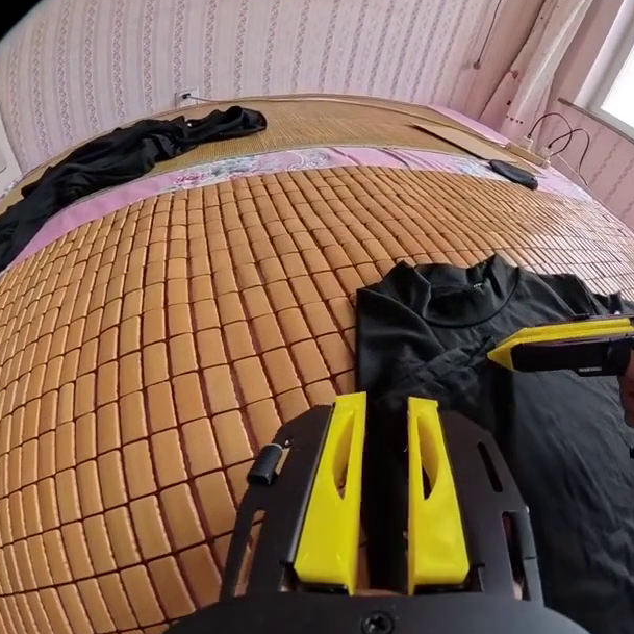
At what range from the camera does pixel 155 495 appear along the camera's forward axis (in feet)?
0.560

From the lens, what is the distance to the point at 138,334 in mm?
266

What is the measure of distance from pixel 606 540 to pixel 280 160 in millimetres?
768

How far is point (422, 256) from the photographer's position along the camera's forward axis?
36.4cm

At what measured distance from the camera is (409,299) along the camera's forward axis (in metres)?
0.289

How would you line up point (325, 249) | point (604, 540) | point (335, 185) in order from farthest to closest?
point (335, 185) → point (325, 249) → point (604, 540)

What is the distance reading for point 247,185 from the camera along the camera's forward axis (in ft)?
1.609

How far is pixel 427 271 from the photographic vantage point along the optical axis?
31.6 centimetres

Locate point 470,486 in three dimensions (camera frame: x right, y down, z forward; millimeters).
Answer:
(41, 46, 63)

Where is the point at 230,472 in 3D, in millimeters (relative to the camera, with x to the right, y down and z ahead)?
(-65, 103, 184)

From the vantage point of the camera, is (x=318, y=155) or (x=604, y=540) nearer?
(x=604, y=540)

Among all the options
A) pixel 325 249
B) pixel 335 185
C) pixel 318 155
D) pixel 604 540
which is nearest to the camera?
pixel 604 540

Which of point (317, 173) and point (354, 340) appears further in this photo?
point (317, 173)

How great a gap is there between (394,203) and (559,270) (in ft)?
1.011

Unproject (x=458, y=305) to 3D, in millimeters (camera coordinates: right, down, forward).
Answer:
(147, -17, 288)

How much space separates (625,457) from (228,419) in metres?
0.406

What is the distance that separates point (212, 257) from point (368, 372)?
23.2cm

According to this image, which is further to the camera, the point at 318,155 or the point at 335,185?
the point at 318,155

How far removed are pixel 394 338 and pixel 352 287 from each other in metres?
0.082

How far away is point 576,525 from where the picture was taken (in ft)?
0.444

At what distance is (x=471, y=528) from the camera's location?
0.169 ft

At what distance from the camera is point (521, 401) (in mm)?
224

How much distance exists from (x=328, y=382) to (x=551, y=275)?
0.382 m
